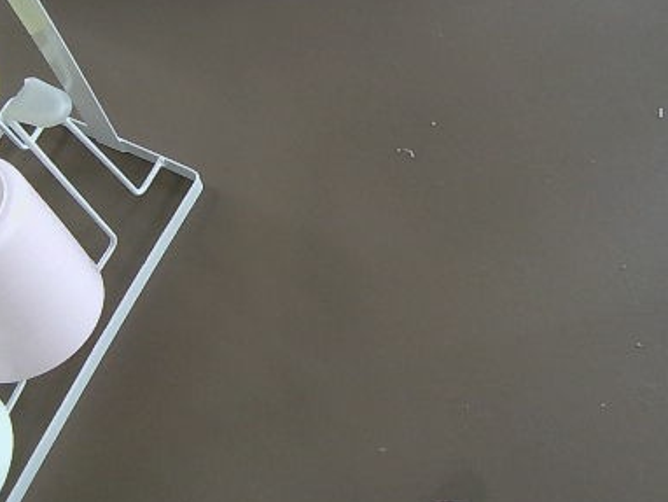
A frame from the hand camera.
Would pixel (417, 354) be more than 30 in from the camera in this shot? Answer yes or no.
no

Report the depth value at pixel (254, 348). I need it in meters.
about 0.457 m

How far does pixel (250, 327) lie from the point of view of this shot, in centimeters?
about 46.1 cm

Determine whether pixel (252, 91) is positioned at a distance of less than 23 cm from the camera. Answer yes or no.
no

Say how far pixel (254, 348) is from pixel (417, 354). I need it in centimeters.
about 9.0 cm

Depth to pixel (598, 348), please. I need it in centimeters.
about 45.4 cm

